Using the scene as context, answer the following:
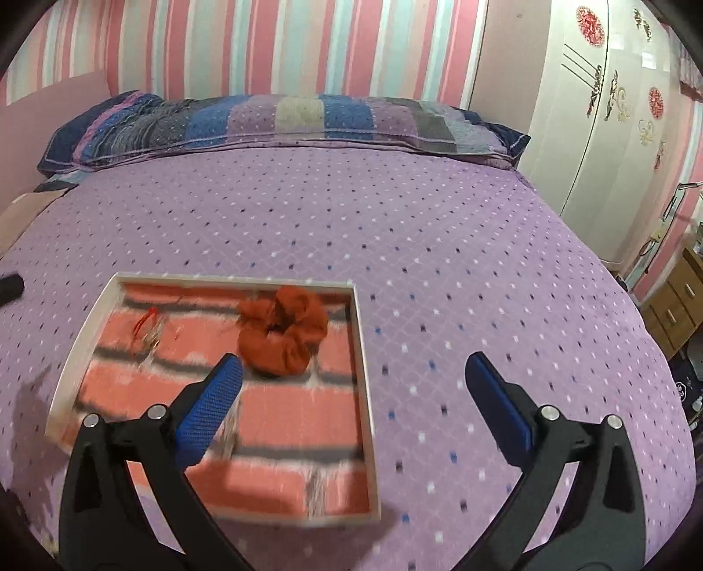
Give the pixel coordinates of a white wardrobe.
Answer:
[614, 110]

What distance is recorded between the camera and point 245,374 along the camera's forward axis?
0.245 metres

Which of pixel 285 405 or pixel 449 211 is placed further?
pixel 449 211

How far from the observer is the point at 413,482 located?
0.183 meters

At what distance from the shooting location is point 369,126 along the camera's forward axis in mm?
813

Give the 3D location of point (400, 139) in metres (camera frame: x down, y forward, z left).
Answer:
(-0.488, 0.841, -0.173)

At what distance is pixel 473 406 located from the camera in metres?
0.240

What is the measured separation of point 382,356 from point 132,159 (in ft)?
3.564

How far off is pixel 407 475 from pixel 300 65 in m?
1.613

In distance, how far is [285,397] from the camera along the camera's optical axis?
0.769 ft

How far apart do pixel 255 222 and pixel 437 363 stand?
359mm

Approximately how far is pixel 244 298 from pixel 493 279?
0.366m

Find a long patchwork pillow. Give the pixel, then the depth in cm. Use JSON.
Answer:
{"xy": [281, 121], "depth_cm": 76.6}

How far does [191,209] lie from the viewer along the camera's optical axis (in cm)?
45.8

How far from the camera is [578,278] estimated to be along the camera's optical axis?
0.427 m

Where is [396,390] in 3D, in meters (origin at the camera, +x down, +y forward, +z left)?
(0.110, 0.252, -0.046)

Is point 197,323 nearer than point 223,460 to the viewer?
No

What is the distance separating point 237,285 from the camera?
0.296 m

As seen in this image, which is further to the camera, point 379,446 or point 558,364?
point 558,364
